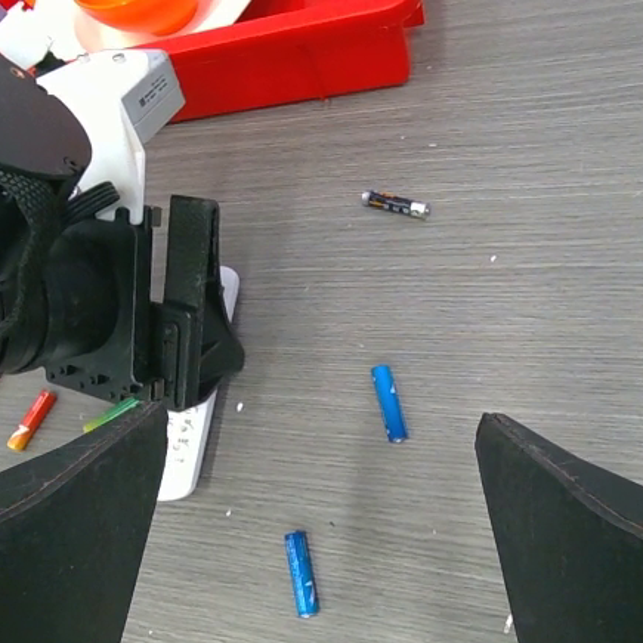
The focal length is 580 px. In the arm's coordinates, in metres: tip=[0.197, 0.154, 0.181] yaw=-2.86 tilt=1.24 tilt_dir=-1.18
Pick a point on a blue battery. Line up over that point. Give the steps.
Blue battery: pixel (296, 543)
Where the gripper would land: (424, 494)
Error right in the picture ≈ -0.068 m
Error up in the picture ≈ -0.024 m
Picture right, in the arm's axes = (cos(yaw), sin(yaw)) = (cos(-2.86), sin(-2.86)) = (-0.961, -0.278)
Picture up, in the arm's axes = (-sin(yaw), cos(yaw)) = (0.278, -0.961)
Move = error right × picture right + error up × picture up = -0.068 × (-0.961, -0.278) + (-0.024) × (0.278, -0.961) = (0.059, 0.042) m
Target = tip + move = (0.197, 0.154) + (0.059, 0.042) = (0.256, 0.196) m
Length of the move = √(0.059² + 0.042²) = 0.072 m
Lined up to begin with (within 0.02 m)? 0.072 ≥ 0.02, so no
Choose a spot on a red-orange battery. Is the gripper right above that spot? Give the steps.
Red-orange battery: pixel (43, 402)
Where the gripper would land: (424, 494)
Error right in the picture ≈ -0.245 m
Error up in the picture ≈ 0.065 m
Picture right, in the arm's axes = (cos(yaw), sin(yaw)) = (cos(-2.86), sin(-2.86)) = (-0.961, -0.278)
Picture up, in the arm's axes = (-sin(yaw), cos(yaw)) = (0.278, -0.961)
Move = error right × picture right + error up × picture up = -0.245 × (-0.961, -0.278) + 0.065 × (0.278, -0.961) = (0.254, 0.006) m
Target = tip + move = (0.197, 0.154) + (0.254, 0.006) = (0.451, 0.160) m
Length of the move = √(0.254² + 0.006²) = 0.254 m
Lined up (within 0.02 m)? 0.254 ≥ 0.02, so no
